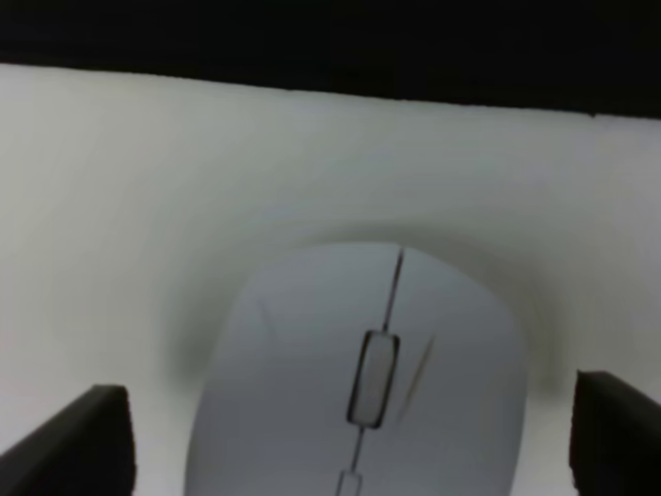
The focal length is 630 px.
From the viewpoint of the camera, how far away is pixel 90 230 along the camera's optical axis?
0.137 meters

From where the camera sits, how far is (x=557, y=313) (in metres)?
0.138

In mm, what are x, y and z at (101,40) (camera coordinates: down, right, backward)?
(-41, -46, -126)

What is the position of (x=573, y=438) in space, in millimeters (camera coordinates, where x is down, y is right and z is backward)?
(36, 46, -120)

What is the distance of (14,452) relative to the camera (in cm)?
9.2

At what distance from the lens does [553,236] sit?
0.133 m

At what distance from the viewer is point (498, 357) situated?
0.416ft

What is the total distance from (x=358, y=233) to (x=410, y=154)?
20mm

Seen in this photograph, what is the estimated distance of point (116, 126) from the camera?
0.131 metres

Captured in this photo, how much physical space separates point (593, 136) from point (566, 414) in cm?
6.3

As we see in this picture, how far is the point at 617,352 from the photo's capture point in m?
0.139

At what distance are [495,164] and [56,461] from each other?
0.095 metres

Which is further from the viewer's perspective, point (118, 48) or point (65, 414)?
point (118, 48)

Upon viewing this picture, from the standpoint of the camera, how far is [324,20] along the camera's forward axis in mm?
122

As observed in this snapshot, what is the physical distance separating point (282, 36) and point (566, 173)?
2.49 inches

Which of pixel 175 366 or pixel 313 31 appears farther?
pixel 175 366

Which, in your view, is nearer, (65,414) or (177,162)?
(65,414)
